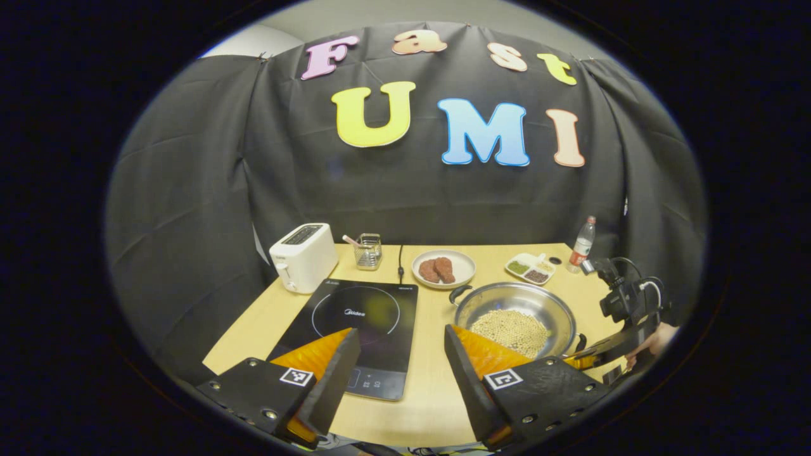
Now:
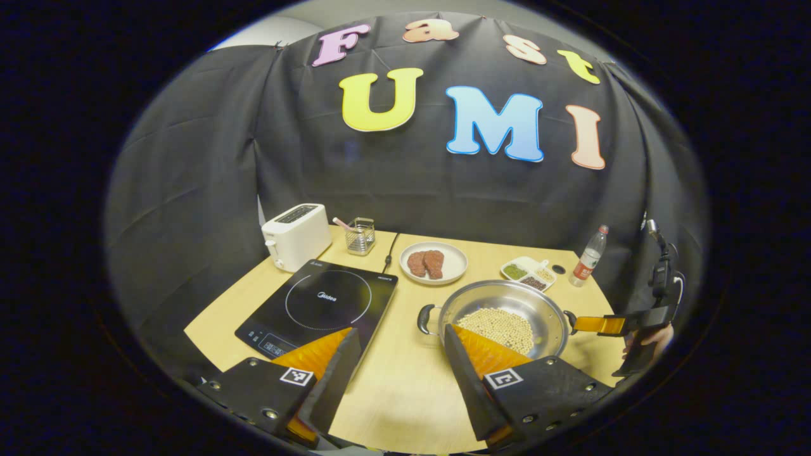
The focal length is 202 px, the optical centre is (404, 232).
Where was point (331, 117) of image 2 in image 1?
[325, 133]
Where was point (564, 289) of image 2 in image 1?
[564, 277]
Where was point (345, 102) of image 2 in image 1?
[339, 117]
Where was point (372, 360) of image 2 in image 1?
[416, 365]
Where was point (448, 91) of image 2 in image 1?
[440, 104]
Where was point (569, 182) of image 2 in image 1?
[554, 181]
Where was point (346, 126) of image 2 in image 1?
[343, 143]
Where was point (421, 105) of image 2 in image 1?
[415, 119]
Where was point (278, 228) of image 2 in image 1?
[288, 250]
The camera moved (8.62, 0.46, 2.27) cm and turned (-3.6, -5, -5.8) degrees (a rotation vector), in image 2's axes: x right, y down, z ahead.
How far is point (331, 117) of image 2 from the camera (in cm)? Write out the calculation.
In image 1: (325, 133)
Lens distortion: too large to triangulate
Depth ≈ 67.8 cm
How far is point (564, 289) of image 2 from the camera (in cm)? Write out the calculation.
In image 1: (564, 277)
Lens distortion: too large to triangulate
Depth ≈ 47.3 cm
